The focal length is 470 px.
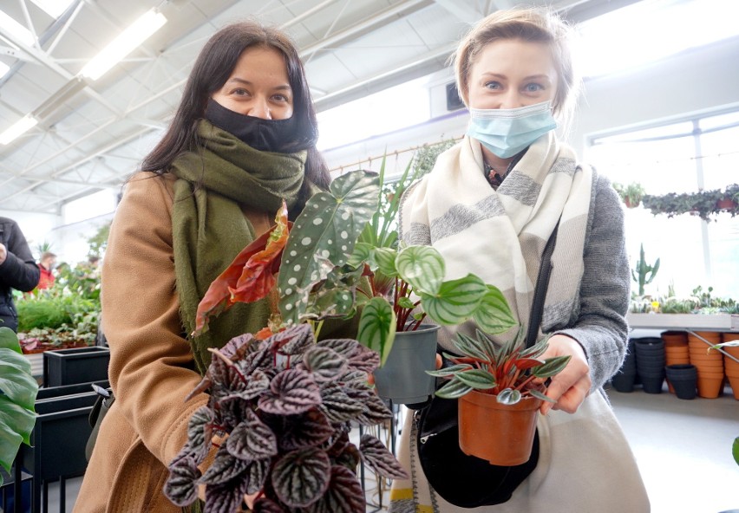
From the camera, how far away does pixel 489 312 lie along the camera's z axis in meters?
0.63

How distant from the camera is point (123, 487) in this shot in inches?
30.0

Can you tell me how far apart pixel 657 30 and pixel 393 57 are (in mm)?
3491

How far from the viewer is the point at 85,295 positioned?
4.16m

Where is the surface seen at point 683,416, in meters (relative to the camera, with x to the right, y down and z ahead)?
(2.70, 1.38, 4.02)

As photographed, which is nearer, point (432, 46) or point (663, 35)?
point (663, 35)

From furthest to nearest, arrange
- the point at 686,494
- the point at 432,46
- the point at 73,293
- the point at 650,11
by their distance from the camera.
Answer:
the point at 432,46
the point at 650,11
the point at 73,293
the point at 686,494

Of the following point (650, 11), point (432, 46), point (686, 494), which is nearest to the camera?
point (686, 494)

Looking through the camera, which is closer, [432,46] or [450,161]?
[450,161]

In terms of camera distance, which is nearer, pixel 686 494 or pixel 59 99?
pixel 686 494

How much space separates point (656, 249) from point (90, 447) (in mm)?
6506

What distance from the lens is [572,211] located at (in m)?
0.88

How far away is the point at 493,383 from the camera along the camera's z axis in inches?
25.1

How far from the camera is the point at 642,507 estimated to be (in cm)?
81

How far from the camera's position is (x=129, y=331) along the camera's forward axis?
737mm

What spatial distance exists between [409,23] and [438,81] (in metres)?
1.28

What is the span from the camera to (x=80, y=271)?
5.29 meters

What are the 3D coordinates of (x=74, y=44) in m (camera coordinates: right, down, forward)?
(-4.81, -3.46, 7.61)

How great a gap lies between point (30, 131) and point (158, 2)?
24.0 feet

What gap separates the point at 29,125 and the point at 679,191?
1133 centimetres

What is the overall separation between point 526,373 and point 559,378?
0.06 metres

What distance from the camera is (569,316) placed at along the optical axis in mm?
843

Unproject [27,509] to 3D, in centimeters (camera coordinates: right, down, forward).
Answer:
(-164, 121, 223)
